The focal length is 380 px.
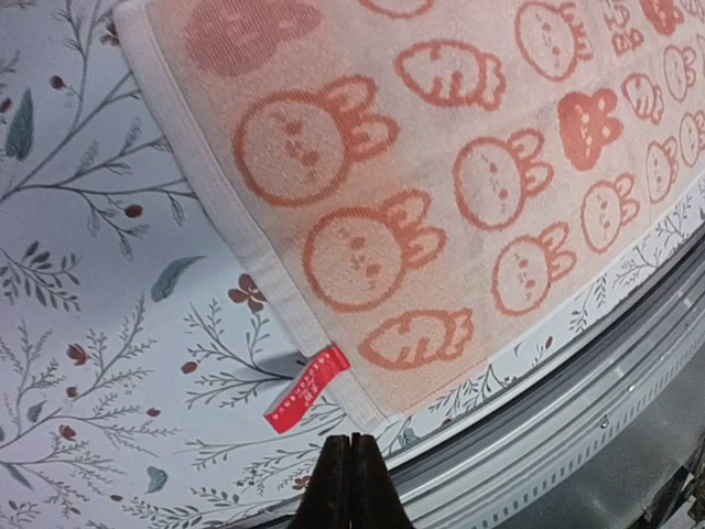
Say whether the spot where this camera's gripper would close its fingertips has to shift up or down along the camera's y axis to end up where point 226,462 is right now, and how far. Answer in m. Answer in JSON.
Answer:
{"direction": "down", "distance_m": 0.063}

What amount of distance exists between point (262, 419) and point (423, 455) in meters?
0.112

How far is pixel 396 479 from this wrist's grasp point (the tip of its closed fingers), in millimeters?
169

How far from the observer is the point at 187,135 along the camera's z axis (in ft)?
0.462

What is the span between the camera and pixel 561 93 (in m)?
0.179

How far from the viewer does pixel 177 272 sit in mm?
154

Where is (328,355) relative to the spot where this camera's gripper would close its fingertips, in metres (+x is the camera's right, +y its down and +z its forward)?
(-0.010, -0.005, 0.086)

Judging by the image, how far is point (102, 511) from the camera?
173 millimetres

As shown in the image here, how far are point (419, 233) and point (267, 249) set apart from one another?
2.82 inches

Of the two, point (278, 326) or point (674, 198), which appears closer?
point (278, 326)

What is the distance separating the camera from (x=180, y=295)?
6.16 inches

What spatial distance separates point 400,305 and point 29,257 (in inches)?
7.29

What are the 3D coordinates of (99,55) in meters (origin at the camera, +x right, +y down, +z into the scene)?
(-0.107, -0.088, 0.121)

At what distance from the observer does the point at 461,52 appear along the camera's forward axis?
0.159 m

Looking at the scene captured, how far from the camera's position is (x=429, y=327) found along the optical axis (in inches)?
7.60

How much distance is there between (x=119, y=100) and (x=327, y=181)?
0.099 m

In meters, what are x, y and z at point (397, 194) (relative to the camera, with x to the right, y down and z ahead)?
(0.022, -0.030, 0.170)

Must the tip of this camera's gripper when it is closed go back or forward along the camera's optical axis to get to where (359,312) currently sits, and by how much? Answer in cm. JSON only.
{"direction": "forward", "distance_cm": 8.7}

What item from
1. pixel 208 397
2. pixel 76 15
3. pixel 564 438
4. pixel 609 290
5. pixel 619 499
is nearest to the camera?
pixel 76 15

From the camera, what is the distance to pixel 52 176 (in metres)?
0.128

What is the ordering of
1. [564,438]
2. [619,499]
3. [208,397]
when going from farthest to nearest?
[619,499]
[564,438]
[208,397]

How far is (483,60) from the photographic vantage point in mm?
163

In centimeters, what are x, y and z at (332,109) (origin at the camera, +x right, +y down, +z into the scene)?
(-0.7, -6.4, 15.3)

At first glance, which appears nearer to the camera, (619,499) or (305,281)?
(305,281)

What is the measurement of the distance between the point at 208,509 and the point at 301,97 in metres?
0.241

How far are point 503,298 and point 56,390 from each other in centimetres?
25.4

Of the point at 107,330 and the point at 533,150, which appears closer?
the point at 107,330
